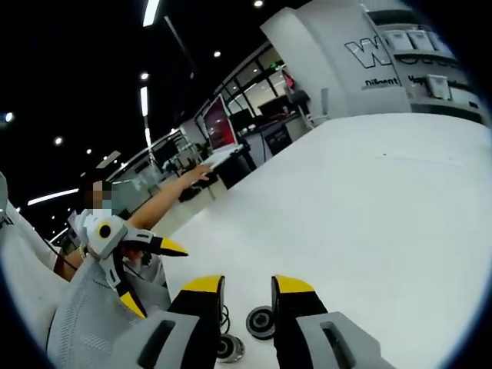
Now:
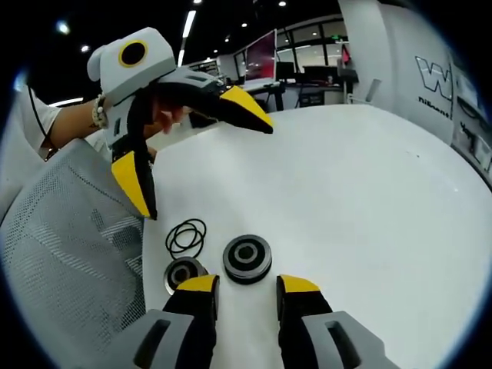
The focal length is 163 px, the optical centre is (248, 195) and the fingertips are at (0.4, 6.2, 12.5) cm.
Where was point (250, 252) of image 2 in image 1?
[264, 319]
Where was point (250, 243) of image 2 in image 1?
[263, 312]
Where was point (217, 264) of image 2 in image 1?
[243, 331]
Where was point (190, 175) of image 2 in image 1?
[199, 264]
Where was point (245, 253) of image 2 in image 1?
[260, 320]
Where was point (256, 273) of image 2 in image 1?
[271, 331]
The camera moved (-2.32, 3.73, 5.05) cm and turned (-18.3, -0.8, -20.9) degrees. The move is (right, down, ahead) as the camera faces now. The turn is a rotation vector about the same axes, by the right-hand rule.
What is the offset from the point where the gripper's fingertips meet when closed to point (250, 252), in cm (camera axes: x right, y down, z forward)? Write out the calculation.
Same point in image 1: (264, 319)
Lens distortion: too large to triangulate
Depth by eye ≈ 13.1 cm
Right of the camera ≈ 0.2 cm
Down from the camera ≈ 4.8 cm
Offset = (right, down, depth) - fingertips = (0.2, 4.8, 13.1) - (0.4, 6.2, 12.5) = (-0.2, -1.4, 0.6) cm
Would the fingertips close on that exact spot? maybe
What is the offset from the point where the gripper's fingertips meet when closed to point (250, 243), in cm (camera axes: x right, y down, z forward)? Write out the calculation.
Same point in image 1: (263, 312)
Lens distortion: too large to triangulate
Depth by eye ≈ 13.7 cm
Right of the camera = (x - centre x) · depth / focal length = (250 - 248) · 13.7 / 163 = 0.2 cm
Down from the camera = (y - centre y) · depth / focal length = (243 - 195) · 13.7 / 163 = 4.0 cm
Offset = (right, down, depth) - fingertips = (0.2, 4.0, 13.7) - (0.4, 6.2, 12.5) = (-0.2, -2.2, 1.2) cm
Would the fingertips close on that exact spot? no
